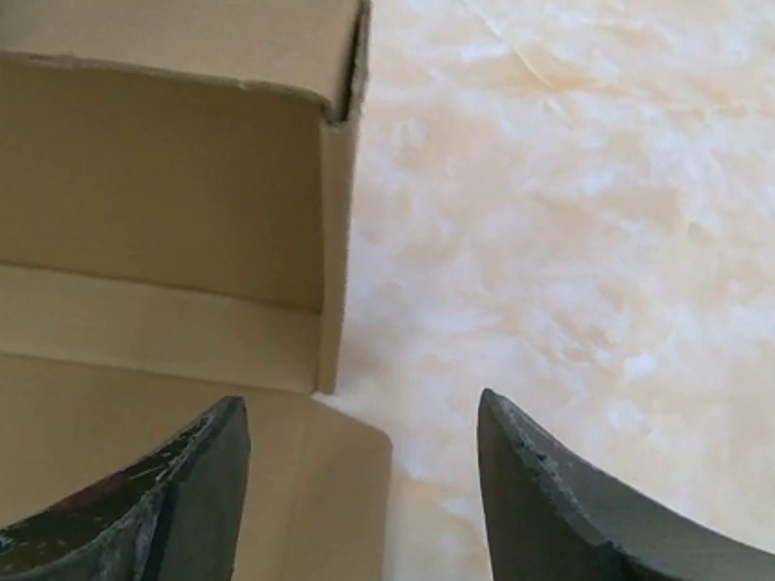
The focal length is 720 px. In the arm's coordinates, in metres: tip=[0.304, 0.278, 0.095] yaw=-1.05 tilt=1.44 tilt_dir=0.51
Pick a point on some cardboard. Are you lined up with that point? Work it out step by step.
Cardboard: at (76, 189)
Spot straight below the gripper: (344, 522)
Offset right in the picture ≈ -0.081 m
Offset up in the picture ≈ 0.073 m
Picture right, in the arm's axes = (cos(yaw), sin(yaw)) = (cos(-1.05), sin(-1.05)) = (0.498, -0.867)
Picture up, in the arm's axes = (-sin(yaw), cos(yaw)) = (0.867, 0.498)
Move = offset right * picture right + offset up * picture up = -0.081 * (0.498, -0.867) + 0.073 * (0.867, 0.498) = (0.023, 0.107) m
Target = tip + move = (0.304, 0.278) + (0.023, 0.107) = (0.327, 0.385) m
Distance to move = sqrt(0.023^2 + 0.107^2) = 0.109 m
Lined up (within 0.02 m)? 0.109 >= 0.02, so no
